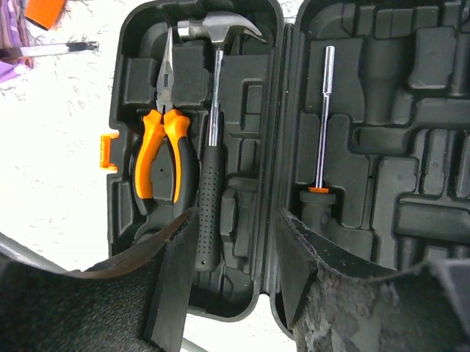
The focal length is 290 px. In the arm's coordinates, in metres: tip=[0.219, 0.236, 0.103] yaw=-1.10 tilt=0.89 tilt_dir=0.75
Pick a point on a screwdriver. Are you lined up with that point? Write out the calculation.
Screwdriver: at (317, 199)
Spot straight below the gripper: (266, 202)
Gap right in the image ≈ 0.036 m
Gap up in the image ≈ 0.003 m
Image right, in the arm's axes = (cos(yaw), sin(yaw)) = (cos(-1.10), sin(-1.10)) = (0.454, -0.891)
Image up, in the arm's axes = (-sin(yaw), cos(yaw)) = (0.891, 0.454)
Move = gap right · image right + gap up · image up = 0.036 · (0.454, -0.891) + 0.003 · (0.891, 0.454) = (0.019, -0.031) m
New position = tip + move = (0.219, 0.236) + (0.019, -0.031) = (0.238, 0.205) m
Distance to move = √(0.019² + (-0.031)²) = 0.036 m
Lined up (within 0.02 m)? 0.036 ≥ 0.02, so no
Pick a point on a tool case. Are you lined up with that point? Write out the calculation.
Tool case: at (397, 160)
Spot straight below the gripper: (266, 202)
Gap right in the image ≈ 0.087 m
Gap up in the image ≈ 0.029 m
Image right, in the arm's axes = (cos(yaw), sin(yaw)) = (cos(-1.10), sin(-1.10)) = (0.454, -0.891)
Image up, in the arm's axes = (-sin(yaw), cos(yaw)) = (0.891, 0.454)
Move = gap right · image right + gap up · image up = 0.087 · (0.454, -0.891) + 0.029 · (0.891, 0.454) = (0.065, -0.064) m
New position = tip + move = (0.219, 0.236) + (0.065, -0.064) = (0.284, 0.172) m
Distance to move = √(0.065² + (-0.064)²) = 0.091 m
Lined up (within 0.02 m)? 0.091 ≥ 0.02, so no
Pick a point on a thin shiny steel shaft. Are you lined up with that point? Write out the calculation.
Thin shiny steel shaft: at (328, 66)
Spot straight below the gripper: (266, 202)
Gap right in the image ≈ 0.043 m
Gap up in the image ≈ 0.096 m
Image right, in the arm's axes = (cos(yaw), sin(yaw)) = (cos(-1.10), sin(-1.10)) = (0.454, -0.891)
Image up, in the arm's axes = (-sin(yaw), cos(yaw)) = (0.891, 0.454)
Move = gap right · image right + gap up · image up = 0.043 · (0.454, -0.891) + 0.096 · (0.891, 0.454) = (0.105, 0.005) m
New position = tip + move = (0.219, 0.236) + (0.105, 0.005) = (0.324, 0.241) m
Distance to move = √(0.105² + 0.005²) = 0.105 m
Lined up (within 0.02 m)? 0.105 ≥ 0.02, so no
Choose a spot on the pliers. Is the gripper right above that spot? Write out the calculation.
Pliers: at (175, 125)
Spot straight below the gripper: (266, 202)
Gap right in the image ≈ -0.078 m
Gap up in the image ≈ 0.061 m
Image right, in the arm's axes = (cos(yaw), sin(yaw)) = (cos(-1.10), sin(-1.10)) = (0.454, -0.891)
Image up, in the arm's axes = (-sin(yaw), cos(yaw)) = (0.891, 0.454)
Move = gap right · image right + gap up · image up = -0.078 · (0.454, -0.891) + 0.061 · (0.891, 0.454) = (0.019, 0.097) m
New position = tip + move = (0.219, 0.236) + (0.019, 0.097) = (0.238, 0.333) m
Distance to move = √(0.019² + 0.097²) = 0.099 m
Lined up (within 0.02 m)? 0.099 ≥ 0.02, so no
